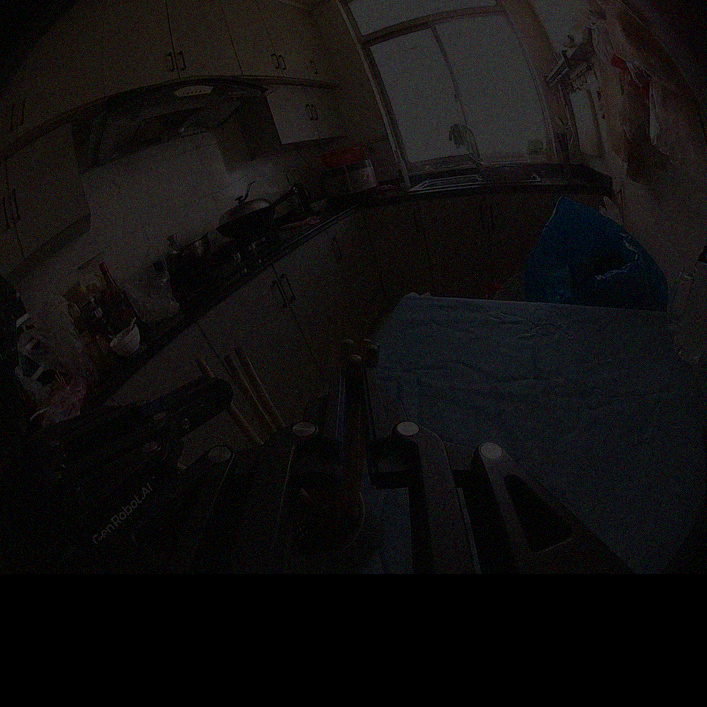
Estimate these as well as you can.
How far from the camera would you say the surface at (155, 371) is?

657 mm

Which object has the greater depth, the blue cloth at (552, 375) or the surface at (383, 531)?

the blue cloth at (552, 375)

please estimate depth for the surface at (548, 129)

1101 mm

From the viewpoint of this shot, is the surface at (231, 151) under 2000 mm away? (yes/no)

yes

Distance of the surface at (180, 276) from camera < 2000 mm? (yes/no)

yes

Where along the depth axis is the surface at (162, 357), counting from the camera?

679 mm

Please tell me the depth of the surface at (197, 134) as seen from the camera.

1135 mm

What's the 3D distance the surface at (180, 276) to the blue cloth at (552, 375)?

1142 mm

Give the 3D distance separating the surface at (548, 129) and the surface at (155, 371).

2325 mm

